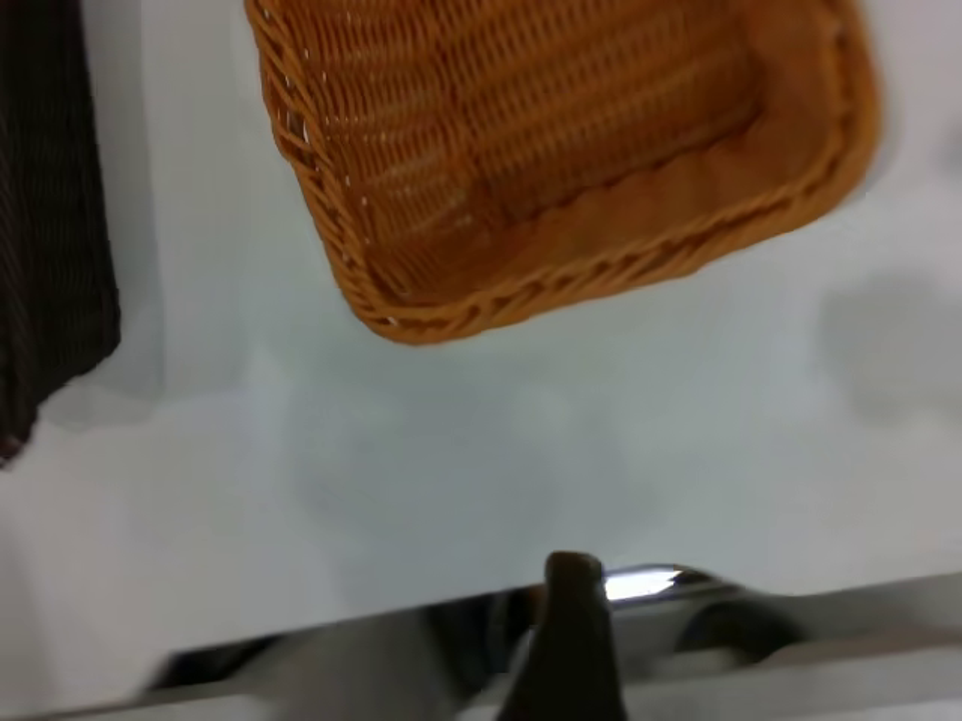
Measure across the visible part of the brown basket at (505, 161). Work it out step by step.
Physical span ≈ 20.7 cm
Edges: (296, 171), (863, 171)
Apparent span = 863 − 296 = 567 px
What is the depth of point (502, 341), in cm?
43.7
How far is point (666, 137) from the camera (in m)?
0.38
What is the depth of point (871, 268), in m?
0.37
